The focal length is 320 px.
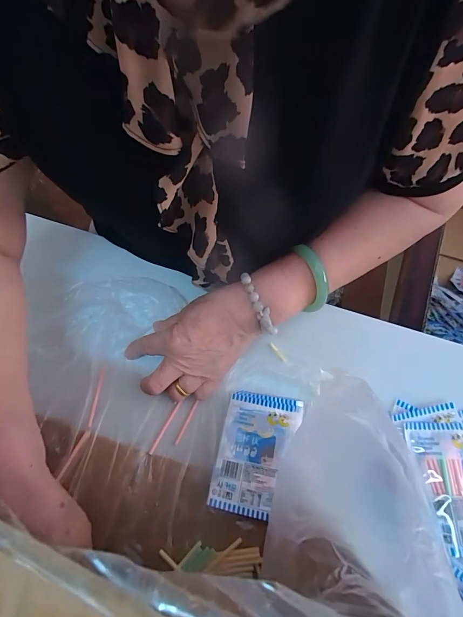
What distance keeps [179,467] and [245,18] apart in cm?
34.4

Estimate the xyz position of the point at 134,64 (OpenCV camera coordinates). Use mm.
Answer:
(-54, -135, 179)

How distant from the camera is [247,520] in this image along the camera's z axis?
290 mm

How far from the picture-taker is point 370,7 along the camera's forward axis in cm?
17.1

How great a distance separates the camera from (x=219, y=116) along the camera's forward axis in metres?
0.199

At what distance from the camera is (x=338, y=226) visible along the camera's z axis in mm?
316

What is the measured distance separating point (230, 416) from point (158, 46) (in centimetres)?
29.7

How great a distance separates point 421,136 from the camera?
242mm

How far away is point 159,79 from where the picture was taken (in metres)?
0.184

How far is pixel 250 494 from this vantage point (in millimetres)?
298

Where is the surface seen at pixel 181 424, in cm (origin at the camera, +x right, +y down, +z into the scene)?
(-5.3, 12.2, 34.0)

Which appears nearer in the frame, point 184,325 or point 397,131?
point 397,131

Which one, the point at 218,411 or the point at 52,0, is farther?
the point at 218,411

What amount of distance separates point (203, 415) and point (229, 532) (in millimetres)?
105

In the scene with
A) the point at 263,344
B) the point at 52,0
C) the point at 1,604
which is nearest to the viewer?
the point at 1,604

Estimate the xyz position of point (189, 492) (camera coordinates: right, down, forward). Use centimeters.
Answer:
(-4.0, 17.4, 30.5)

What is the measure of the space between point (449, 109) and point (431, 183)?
0.224 feet

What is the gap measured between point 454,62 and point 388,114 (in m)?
0.044

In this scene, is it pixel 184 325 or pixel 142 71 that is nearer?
pixel 142 71

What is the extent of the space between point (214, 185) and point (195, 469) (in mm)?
262

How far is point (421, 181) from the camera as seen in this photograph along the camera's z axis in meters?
0.282

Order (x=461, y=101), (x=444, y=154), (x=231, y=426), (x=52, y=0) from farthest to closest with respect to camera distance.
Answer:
(x=231, y=426)
(x=444, y=154)
(x=461, y=101)
(x=52, y=0)

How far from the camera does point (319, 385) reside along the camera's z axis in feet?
1.126
